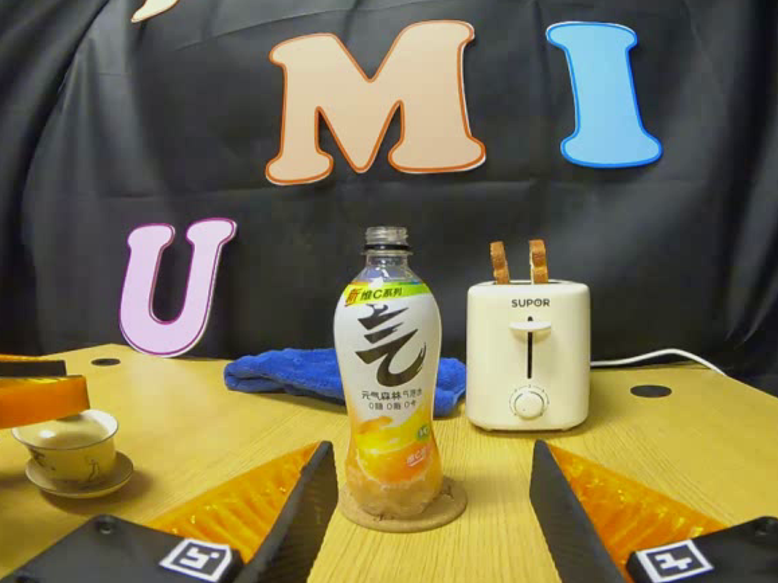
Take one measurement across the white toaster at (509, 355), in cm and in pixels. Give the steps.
Real size ≈ 12.4 cm
Edge pixels: (466, 355), (589, 355)
Size in pixels = 589 - 466 = 123 px
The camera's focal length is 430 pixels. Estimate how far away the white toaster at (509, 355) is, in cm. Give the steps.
Distance from the camera = focal length × real size / size in pixels = 430 × 12.4 / 123 = 43.3 cm
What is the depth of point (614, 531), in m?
0.086
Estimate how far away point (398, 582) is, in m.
0.180
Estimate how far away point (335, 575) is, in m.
0.182
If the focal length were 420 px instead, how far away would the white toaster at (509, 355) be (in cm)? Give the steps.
Distance from the camera = focal length × real size / size in pixels = 420 × 12.4 / 123 = 42.3 cm
